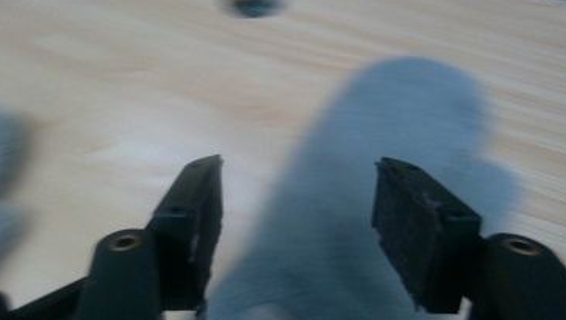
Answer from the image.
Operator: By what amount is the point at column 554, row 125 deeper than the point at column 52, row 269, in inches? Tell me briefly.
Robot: About 1.8 in further away.
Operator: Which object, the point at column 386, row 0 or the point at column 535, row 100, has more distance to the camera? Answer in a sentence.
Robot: The point at column 386, row 0 is further.
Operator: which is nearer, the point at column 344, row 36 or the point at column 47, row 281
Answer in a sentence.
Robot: That's the point at column 47, row 281.
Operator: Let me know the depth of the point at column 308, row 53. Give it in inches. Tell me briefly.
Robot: Somewhere near 9.9 in.
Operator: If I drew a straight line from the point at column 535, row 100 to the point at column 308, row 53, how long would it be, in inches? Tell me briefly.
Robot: ~6.0 in
